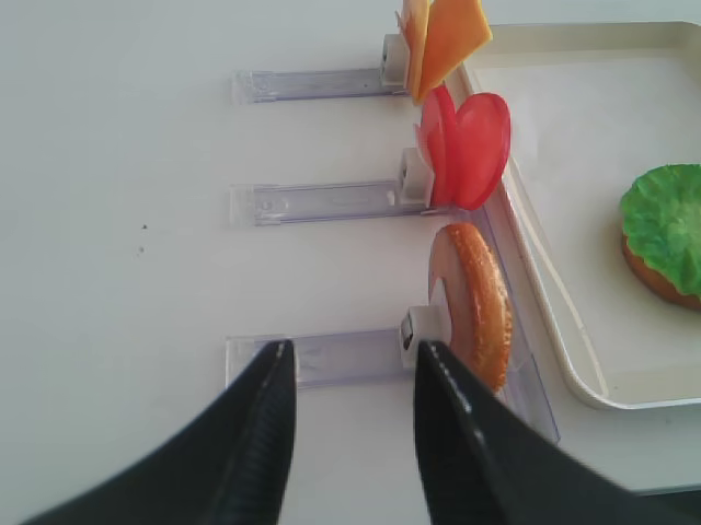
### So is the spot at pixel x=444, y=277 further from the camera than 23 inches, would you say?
No

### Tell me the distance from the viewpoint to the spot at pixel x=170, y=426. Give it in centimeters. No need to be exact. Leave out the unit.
29

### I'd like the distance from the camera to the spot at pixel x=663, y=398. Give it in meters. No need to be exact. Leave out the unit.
0.28

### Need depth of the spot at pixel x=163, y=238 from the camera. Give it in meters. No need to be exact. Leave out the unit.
0.35

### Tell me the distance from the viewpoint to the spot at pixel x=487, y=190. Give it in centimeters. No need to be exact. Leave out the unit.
32

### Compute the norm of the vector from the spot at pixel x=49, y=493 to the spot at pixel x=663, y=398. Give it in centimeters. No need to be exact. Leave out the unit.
32

